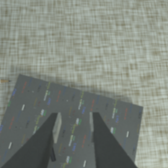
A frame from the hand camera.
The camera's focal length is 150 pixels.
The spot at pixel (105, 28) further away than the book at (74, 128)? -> Yes.
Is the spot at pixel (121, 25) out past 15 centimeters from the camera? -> Yes.
